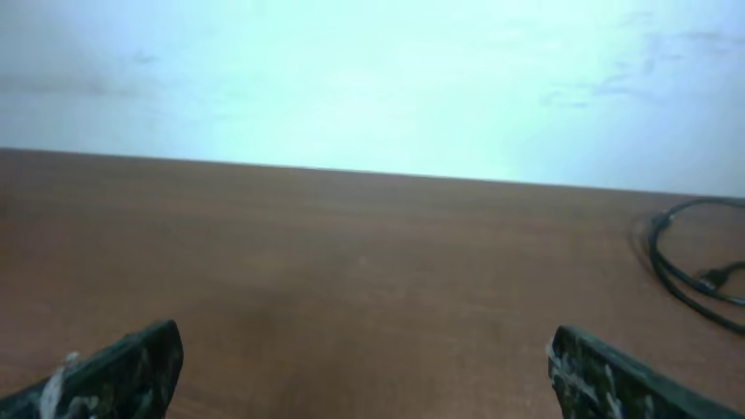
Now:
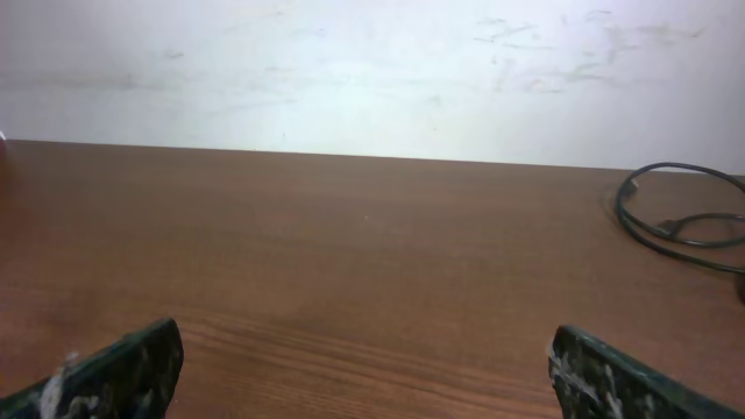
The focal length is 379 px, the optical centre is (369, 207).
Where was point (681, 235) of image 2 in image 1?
[725, 290]
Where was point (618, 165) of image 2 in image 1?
[648, 187]
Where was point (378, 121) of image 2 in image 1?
[378, 134]
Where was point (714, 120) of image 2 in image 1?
out of view
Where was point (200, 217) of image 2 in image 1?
[179, 254]
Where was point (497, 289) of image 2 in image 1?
[516, 365]
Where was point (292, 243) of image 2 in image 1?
[280, 294]
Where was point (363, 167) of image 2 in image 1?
[361, 185]
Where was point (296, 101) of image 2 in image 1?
[285, 111]
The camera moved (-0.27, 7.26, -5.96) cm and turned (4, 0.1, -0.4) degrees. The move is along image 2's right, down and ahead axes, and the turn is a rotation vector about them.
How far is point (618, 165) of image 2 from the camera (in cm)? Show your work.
Match in image 1: (648, 187)
Lens distortion: small
Without the rotation = (648, 187) rotated by (-4, -0.1, 0.4) degrees = (647, 215)
Parallax in y = 215 − 165 = 50 px
Pixels from centre = 215 − 207 = 8 px
Depth = (focal length × move down − pixels from centre × move ahead) ÷ parallax = (379 × 7.26 − 8 × (-5.96)) ÷ 50 = (2751.54 − (-47.68)) ÷ 50 = 2799.22 ÷ 50 = 56.0 cm
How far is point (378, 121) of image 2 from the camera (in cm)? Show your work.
Match in image 1: (378, 134)
Lens distortion: small
Without the rotation = (378, 134) rotated by (-4, -0.1, 0.4) degrees = (378, 161)
Parallax in y = 161 − 121 = 40 px
Pixels from centre = 161 − 207 = -46 px
Depth = (focal length × move down − pixels from centre × move ahead) ÷ parallax = (379 × 7.26 − (-46) × (-5.96)) ÷ 40 = (2751.54 − 274.16) ÷ 40 = 2477.38 ÷ 40 = 61.9 cm
